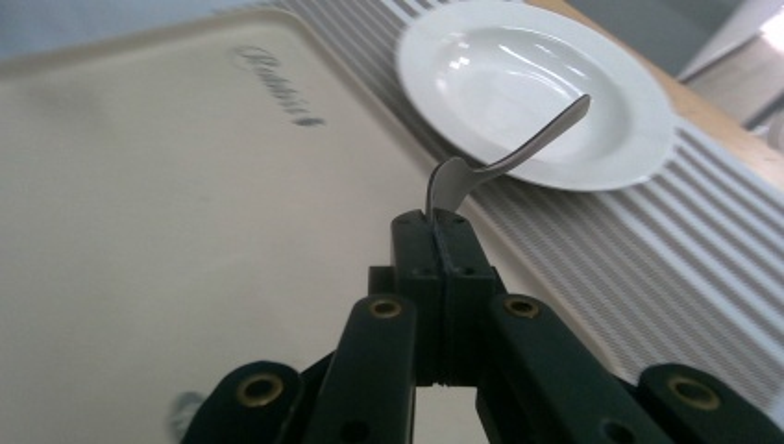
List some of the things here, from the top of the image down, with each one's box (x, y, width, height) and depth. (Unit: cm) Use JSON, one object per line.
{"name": "striped gray placemat", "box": [283, 0, 501, 424], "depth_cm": 26.1}
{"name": "white plate", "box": [398, 2, 277, 189], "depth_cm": 32.4}
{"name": "beige tray", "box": [0, 11, 435, 433], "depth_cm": 22.7}

